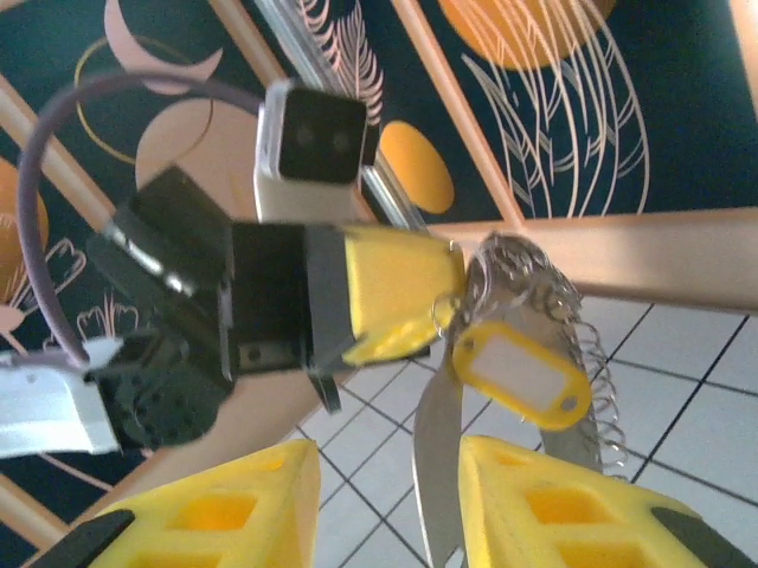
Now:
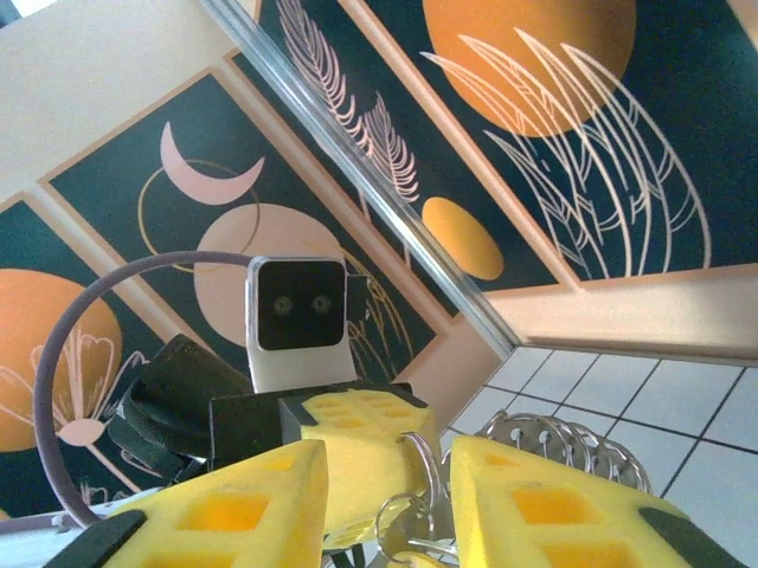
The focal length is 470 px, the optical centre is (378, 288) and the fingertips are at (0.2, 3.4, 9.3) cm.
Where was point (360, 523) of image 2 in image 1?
[402, 323]
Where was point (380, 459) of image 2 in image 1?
[425, 265]
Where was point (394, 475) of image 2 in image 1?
[439, 279]
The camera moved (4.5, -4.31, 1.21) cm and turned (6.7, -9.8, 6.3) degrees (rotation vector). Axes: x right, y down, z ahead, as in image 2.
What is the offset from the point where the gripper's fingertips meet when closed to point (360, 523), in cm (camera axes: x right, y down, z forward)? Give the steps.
Match in image 1: (402, 323)
Lens distortion: small
Corrected for the turn = (402, 323) rotated by (-6.7, 9.8, -6.3) degrees = (492, 373)
Disparity in y = 373 - 523 = -150 px
Pixels from centre = 373 - 288 = 85 px
Depth = (focal length × move down - pixels from centre × move ahead) / disparity = (470 × (-4.31) - 85 × 1.21) / (-150) = (-2025.7 - 102.85) / (-150) = -2128.55 / (-150) = 14.2 cm
Right of the camera = (x - centre x) × depth / focal length = (360 - 378) × 14.2 / 470 = -0.5 cm
Down from the camera = (y - centre y) × depth / focal length = (523 - 288) × 14.2 / 470 = 7.1 cm
Offset = (right, down, depth) - fingertips = (-0.5, 7.1, 14.2) - (0.2, 3.4, 9.3) = (-0.7, 3.7, 4.9) cm
Between the fingers? no
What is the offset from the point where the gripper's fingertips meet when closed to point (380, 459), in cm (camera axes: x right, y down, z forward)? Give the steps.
Match in image 1: (425, 265)
Lens distortion: small
Corrected for the turn = (425, 265) rotated by (-6.7, 9.8, -6.3) degrees = (509, 310)
Disparity in y = 310 - 459 = -149 px
Pixels from centre = 310 - 288 = 22 px
Depth = (focal length × move down - pixels from centre × move ahead) / disparity = (470 × (-4.31) - 22 × 1.21) / (-149) = (-2025.7 - 26.62) / (-149) = -2052.32 / (-149) = 13.8 cm
Right of the camera = (x - centre x) × depth / focal length = (380 - 378) × 13.8 / 470 = 0.1 cm
Down from the camera = (y - centre y) × depth / focal length = (459 - 288) × 13.8 / 470 = 5.0 cm
Offset = (right, down, depth) - fingertips = (0.1, 5.0, 13.8) - (0.2, 3.4, 9.3) = (-0.1, 1.6, 4.5) cm
Between the fingers? no
